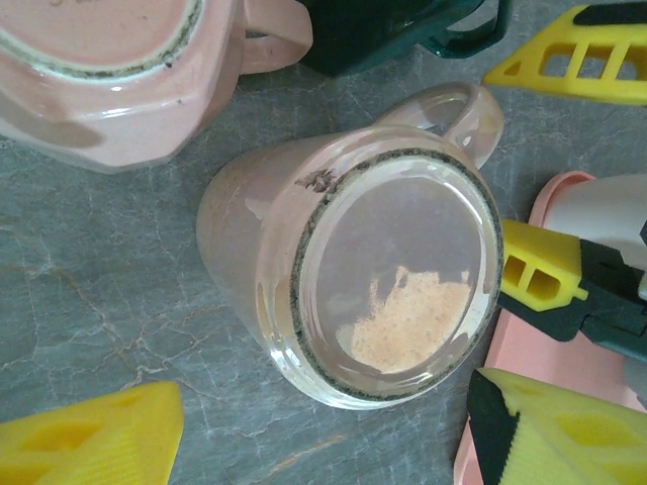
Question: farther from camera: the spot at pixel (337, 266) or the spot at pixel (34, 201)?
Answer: The spot at pixel (34, 201).

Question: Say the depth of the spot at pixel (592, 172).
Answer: Around 0.319 m.

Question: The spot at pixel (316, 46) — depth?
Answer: Around 0.186 m.

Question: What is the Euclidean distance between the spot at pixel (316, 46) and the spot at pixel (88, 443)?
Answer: Around 0.178 m.

